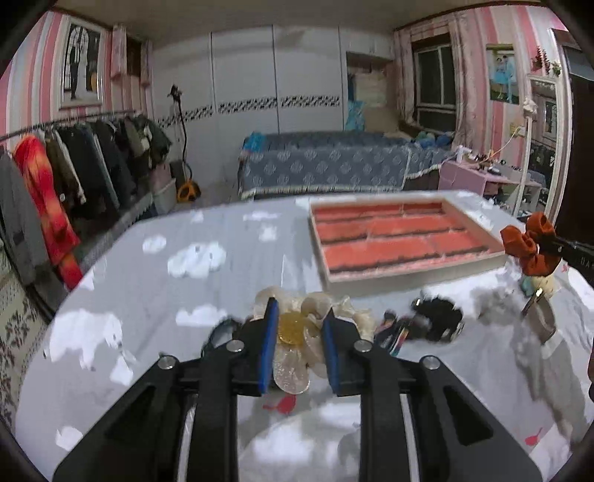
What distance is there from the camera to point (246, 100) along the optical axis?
2.824 m

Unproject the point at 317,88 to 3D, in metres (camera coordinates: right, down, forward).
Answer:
(0.309, -2.342, 2.862)

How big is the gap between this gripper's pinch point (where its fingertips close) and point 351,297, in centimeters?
15.9

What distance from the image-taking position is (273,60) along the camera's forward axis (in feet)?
8.339

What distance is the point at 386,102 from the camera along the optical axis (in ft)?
10.249

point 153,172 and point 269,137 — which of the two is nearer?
point 153,172

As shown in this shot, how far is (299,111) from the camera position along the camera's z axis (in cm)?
302.9

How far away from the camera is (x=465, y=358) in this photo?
0.169 metres

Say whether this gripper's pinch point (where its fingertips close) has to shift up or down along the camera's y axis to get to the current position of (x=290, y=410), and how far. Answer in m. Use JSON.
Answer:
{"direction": "down", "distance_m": 0.109}

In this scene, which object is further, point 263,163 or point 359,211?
point 263,163

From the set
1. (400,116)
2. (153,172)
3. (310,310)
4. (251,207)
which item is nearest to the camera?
(310,310)

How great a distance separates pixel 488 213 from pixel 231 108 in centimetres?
339.8

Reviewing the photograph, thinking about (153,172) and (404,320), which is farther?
(153,172)

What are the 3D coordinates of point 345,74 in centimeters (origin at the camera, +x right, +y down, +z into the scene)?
(74.7, -261.0, 277.3)

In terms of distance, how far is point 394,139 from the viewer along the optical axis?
267.1cm

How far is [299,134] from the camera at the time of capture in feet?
10.055

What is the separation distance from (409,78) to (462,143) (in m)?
1.456

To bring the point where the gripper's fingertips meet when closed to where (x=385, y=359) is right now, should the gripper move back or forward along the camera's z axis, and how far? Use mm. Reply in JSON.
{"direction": "back", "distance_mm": 65}

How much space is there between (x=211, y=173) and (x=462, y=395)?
3684mm

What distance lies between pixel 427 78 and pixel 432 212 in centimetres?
348.3

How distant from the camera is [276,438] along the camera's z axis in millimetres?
134

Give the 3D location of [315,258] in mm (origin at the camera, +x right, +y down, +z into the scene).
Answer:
(28, 24, 355)

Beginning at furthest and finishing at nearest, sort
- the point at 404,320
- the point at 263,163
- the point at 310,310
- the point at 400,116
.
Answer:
the point at 400,116
the point at 263,163
the point at 404,320
the point at 310,310

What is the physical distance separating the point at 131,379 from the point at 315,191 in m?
1.554

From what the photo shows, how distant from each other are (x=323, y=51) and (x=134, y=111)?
2741 mm

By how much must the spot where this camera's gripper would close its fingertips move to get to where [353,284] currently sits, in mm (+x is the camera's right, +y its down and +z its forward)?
(67, 13, 131)

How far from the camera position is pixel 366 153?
1.524 m
